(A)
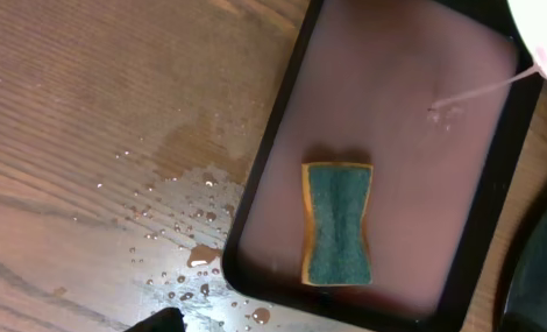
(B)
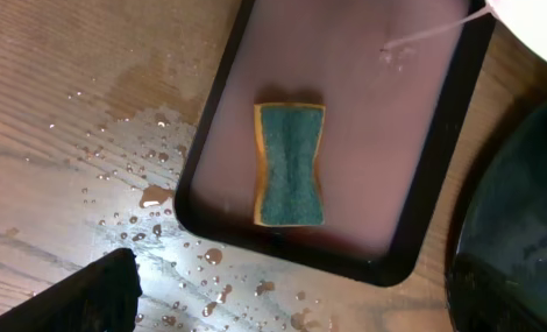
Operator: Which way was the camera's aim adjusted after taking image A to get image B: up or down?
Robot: Down
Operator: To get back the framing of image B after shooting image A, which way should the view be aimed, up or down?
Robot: Down
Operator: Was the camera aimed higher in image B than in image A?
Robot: No
